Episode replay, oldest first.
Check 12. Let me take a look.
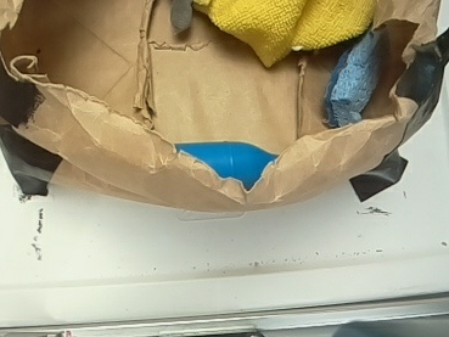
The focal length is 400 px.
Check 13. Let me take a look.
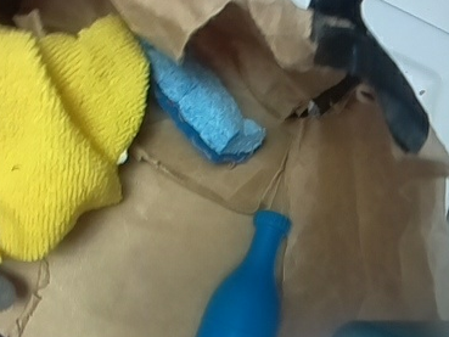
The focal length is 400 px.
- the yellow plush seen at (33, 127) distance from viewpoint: 5.3 inches
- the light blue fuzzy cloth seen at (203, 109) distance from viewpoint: 6.8 inches
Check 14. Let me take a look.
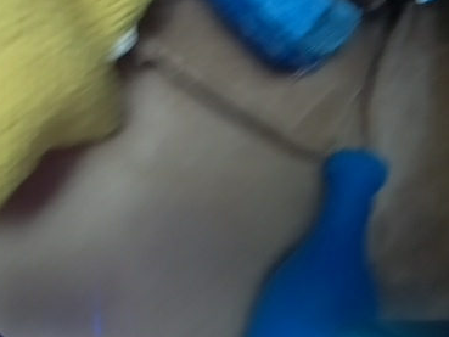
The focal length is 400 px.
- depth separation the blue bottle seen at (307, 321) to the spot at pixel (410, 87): 1.1 inches
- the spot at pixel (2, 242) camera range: 3.9 inches
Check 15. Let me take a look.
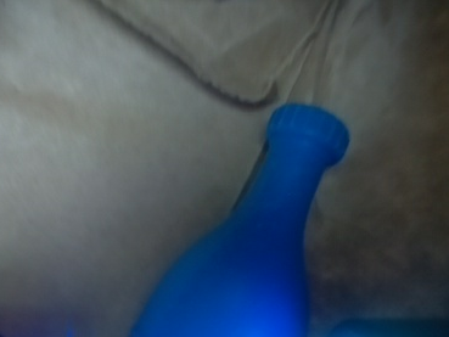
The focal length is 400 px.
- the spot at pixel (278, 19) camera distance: 3.8 inches
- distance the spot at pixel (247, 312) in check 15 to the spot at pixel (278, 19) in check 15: 2.6 inches
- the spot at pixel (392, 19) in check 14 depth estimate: 5.2 inches
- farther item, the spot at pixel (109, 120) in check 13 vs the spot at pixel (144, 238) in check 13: the spot at pixel (144, 238) in check 13
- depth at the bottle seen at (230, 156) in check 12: 10.1 inches
